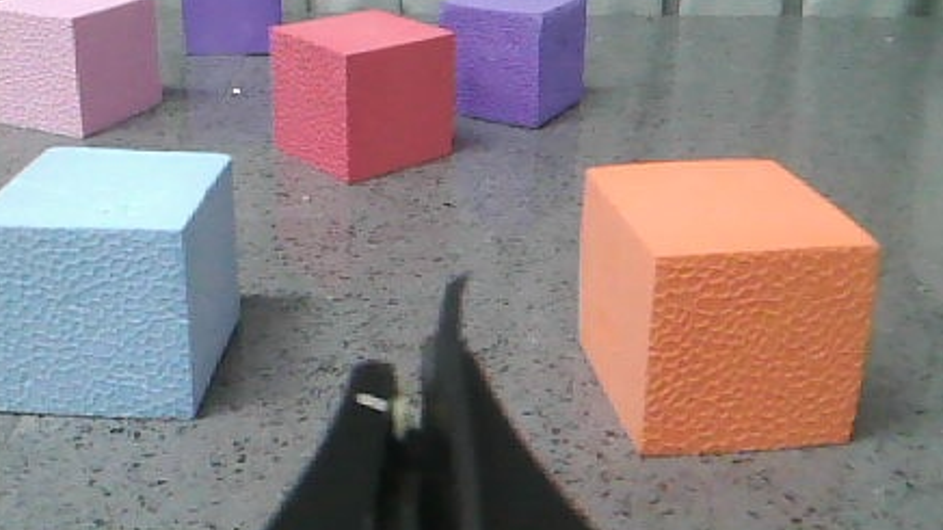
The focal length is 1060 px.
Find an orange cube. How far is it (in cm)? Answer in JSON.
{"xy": [725, 299], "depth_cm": 26.9}
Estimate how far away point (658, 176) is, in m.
0.311
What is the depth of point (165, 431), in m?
0.296
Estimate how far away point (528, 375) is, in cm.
32.2
